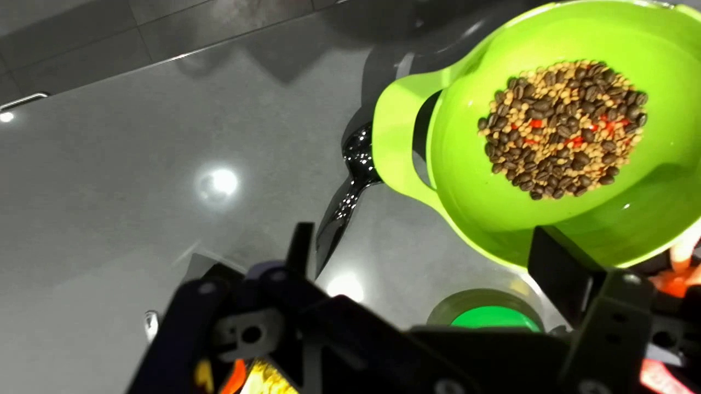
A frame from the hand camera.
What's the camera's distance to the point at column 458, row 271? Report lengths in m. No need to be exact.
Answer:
Maybe 0.41 m.
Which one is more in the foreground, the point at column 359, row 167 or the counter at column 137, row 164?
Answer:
The point at column 359, row 167 is nearer the lens.
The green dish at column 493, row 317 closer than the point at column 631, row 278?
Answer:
No
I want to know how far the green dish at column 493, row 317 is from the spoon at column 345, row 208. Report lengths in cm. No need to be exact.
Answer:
~18 cm
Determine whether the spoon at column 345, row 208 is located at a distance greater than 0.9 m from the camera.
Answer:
No
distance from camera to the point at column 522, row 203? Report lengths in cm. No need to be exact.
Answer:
Roughly 35 cm from the viewpoint.
